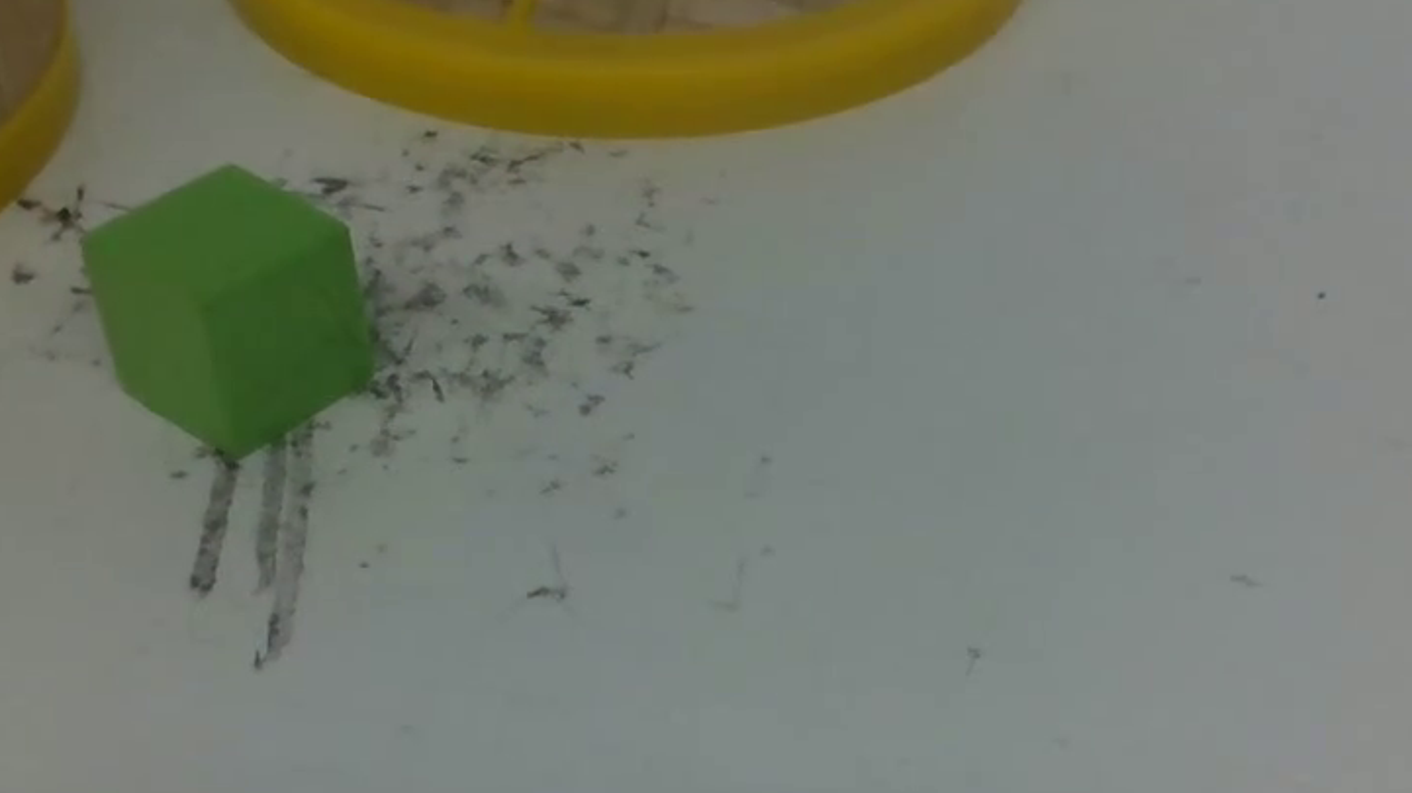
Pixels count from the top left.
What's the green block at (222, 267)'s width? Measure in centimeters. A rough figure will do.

5

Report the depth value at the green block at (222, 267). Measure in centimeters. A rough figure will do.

31

